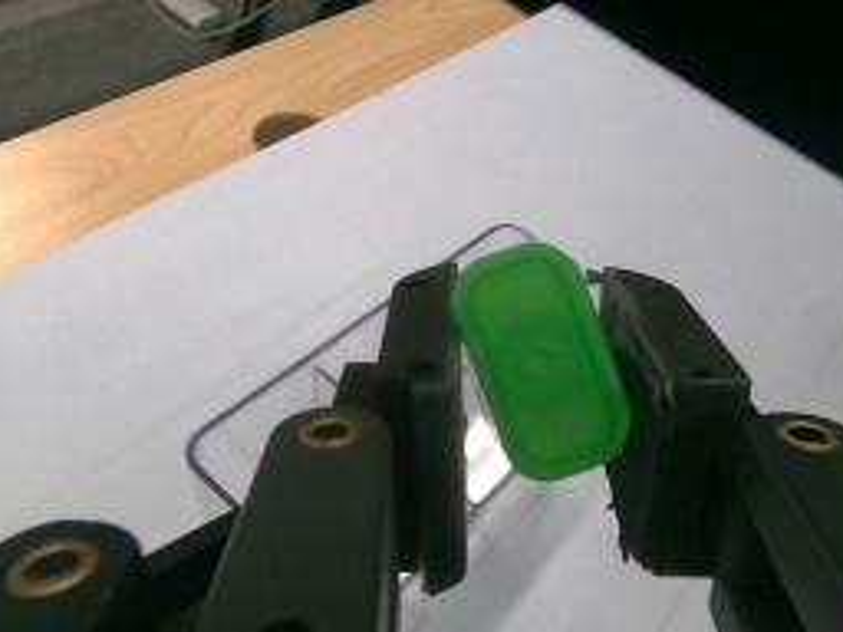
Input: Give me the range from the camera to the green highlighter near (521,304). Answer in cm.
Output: It's about 9.7 cm away.
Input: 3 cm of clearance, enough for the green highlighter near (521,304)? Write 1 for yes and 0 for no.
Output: 1
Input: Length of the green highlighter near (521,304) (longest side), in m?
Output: It's 0.032 m long.
